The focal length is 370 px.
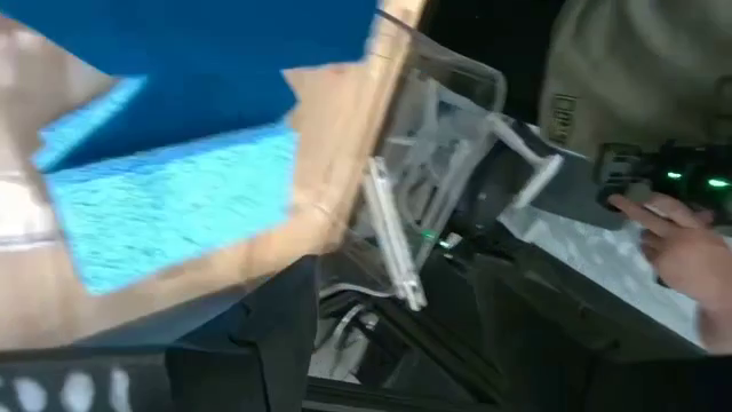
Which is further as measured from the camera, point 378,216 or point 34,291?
point 378,216

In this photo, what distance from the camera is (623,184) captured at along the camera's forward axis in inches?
14.58

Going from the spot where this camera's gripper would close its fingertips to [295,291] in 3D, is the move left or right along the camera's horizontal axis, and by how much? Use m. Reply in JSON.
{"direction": "left", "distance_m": 0.026}

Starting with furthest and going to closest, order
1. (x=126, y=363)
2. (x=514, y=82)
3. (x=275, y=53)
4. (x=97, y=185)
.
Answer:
1. (x=514, y=82)
2. (x=275, y=53)
3. (x=97, y=185)
4. (x=126, y=363)

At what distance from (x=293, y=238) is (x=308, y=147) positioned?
0.09 m

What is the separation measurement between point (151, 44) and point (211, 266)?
16.4 centimetres

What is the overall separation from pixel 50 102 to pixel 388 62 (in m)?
0.23

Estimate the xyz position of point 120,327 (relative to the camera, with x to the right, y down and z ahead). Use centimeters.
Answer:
(-16.8, 8.0, 24.8)

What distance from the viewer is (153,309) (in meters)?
0.26

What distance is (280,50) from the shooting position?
0.23 meters

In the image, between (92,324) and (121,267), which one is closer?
(121,267)

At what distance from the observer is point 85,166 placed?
16.2 centimetres

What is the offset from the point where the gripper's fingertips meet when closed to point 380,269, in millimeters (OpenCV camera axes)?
(1, 42, 265)

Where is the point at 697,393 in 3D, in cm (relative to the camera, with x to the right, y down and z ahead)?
(3.9, 2.2, 4.3)

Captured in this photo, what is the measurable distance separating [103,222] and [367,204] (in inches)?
9.44

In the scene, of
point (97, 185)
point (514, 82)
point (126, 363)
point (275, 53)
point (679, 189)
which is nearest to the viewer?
point (126, 363)

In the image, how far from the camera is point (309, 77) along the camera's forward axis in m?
0.26

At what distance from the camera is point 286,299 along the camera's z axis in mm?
77

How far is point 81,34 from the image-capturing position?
0.512ft

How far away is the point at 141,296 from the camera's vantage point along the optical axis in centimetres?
24.9

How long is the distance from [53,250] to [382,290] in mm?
258

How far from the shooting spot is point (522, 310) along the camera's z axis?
0.262 feet

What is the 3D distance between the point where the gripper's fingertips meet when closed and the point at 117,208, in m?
0.14

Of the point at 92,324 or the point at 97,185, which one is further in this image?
the point at 92,324

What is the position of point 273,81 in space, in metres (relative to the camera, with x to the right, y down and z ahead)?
(-0.060, -0.080, 0.233)

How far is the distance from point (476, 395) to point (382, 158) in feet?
0.73

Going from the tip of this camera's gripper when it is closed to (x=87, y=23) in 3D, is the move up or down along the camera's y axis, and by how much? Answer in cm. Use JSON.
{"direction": "up", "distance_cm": 9.8}
